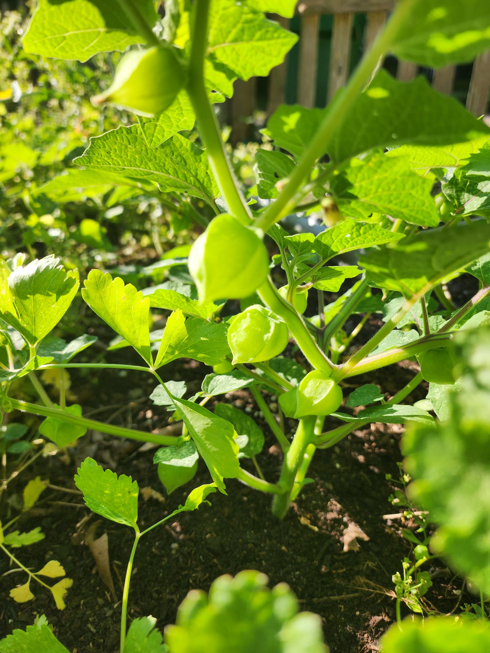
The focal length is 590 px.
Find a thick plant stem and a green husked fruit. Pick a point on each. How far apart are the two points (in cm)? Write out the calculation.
Thick plant stem: pixel (93, 423), depth ~ 33.9 cm
Green husked fruit: pixel (145, 81), depth ~ 20.0 cm
Gap in the image plane ~ 14.8 cm
Depth gap = 33.9 - 20.0 = 13.9 cm
Total distance = sqrt(gap in the image plane**2 + depth gap**2) = sqrt(14.8**2 + 13.9**2) = 20.3 cm
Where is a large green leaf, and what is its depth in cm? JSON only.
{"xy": [153, 161], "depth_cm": 28.0}
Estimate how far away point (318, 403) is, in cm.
28.5
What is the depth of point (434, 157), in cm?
28.6
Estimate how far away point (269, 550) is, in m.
0.367
